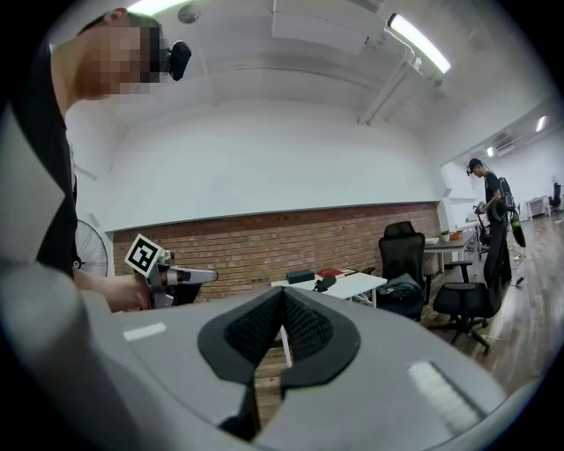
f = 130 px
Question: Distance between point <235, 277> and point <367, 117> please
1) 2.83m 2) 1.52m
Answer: 1) 2.83m

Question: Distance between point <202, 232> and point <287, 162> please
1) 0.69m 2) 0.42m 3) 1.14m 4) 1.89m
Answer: 3) 1.14m

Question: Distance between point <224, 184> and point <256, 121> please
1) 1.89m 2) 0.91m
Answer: 2) 0.91m

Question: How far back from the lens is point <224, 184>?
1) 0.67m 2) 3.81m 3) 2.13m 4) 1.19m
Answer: 4) 1.19m

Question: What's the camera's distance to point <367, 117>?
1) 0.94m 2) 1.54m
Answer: 2) 1.54m

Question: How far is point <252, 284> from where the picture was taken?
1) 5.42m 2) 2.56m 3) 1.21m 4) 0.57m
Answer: 3) 1.21m

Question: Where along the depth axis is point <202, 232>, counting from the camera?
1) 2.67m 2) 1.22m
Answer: 2) 1.22m

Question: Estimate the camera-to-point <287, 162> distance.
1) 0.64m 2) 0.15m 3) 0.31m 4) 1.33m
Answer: 4) 1.33m

